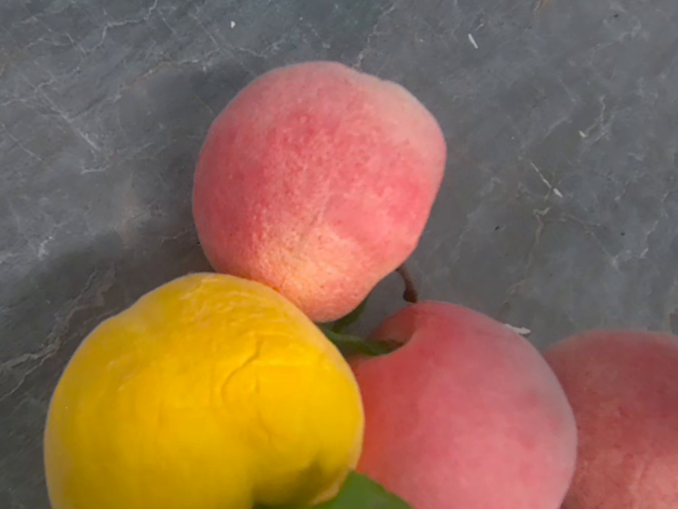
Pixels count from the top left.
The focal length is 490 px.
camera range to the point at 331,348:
12.1 centimeters
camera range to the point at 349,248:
13.4 centimeters
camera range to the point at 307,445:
10.4 centimeters
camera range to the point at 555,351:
22.0 centimeters
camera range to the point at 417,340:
15.4 centimeters
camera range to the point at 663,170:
35.8 centimeters
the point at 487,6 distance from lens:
31.8 centimeters
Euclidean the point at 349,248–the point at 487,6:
24.0 centimeters
